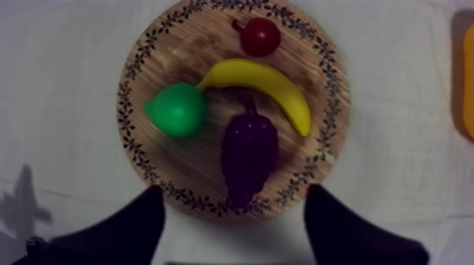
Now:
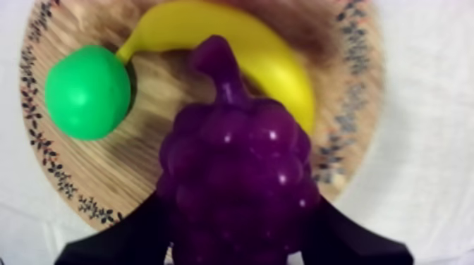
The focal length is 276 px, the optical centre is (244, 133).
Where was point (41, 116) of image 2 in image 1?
[134, 127]
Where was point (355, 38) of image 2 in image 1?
[330, 75]
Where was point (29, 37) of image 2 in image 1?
[126, 76]
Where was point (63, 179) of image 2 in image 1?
[148, 170]
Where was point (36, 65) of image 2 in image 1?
[132, 93]
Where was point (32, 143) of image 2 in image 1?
[125, 146]
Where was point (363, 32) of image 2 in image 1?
[334, 71]
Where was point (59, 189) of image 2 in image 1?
[145, 177]
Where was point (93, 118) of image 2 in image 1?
[187, 122]
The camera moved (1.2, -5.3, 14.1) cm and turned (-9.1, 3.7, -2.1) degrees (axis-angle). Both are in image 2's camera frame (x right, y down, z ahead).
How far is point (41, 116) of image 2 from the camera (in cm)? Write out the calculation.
In image 1: (134, 127)
Lens distortion: too large to triangulate
Depth by eye ≈ 19.7 cm
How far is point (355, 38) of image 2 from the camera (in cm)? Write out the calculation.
In image 1: (330, 75)
Lens distortion: too large to triangulate
Depth by eye ≈ 17.0 cm
